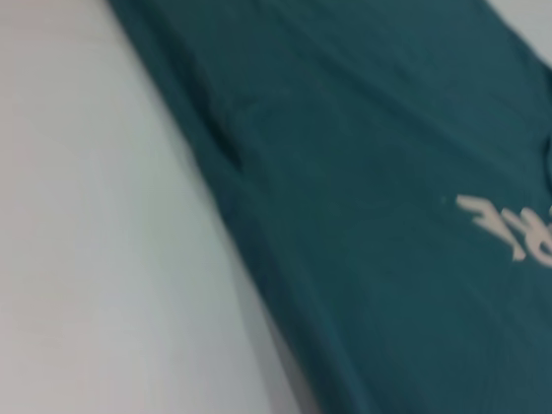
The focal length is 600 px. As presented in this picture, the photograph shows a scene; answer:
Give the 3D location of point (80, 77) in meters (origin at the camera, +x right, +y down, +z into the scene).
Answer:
(-0.112, -0.074, 0.343)

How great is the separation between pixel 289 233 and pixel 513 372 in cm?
13.7

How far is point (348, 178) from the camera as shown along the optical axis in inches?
14.90

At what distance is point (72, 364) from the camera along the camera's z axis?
8.90 inches

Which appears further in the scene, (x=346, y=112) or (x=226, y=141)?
(x=346, y=112)

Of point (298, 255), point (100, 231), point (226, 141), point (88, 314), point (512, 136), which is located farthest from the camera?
point (512, 136)

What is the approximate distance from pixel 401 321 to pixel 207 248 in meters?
0.106

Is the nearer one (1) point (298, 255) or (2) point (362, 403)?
(2) point (362, 403)

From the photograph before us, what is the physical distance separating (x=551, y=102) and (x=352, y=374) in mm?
453

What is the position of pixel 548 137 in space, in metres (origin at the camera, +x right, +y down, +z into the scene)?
(0.243, -0.062, 0.551)

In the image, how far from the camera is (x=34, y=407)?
21.0 cm

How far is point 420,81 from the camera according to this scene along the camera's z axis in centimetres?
52.5

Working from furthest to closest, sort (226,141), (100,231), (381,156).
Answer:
(381,156), (226,141), (100,231)

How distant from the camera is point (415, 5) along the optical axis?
2.126 feet

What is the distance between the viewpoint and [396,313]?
311mm

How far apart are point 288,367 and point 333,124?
0.662 feet

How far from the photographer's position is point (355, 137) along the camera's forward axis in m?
0.417

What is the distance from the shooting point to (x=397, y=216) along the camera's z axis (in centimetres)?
37.2

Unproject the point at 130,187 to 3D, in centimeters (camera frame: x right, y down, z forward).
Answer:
(-7.3, -1.0, 30.0)

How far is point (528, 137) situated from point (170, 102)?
1.093 ft

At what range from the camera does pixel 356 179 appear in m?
0.381

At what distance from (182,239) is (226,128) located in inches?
3.81

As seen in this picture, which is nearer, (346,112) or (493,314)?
(493,314)
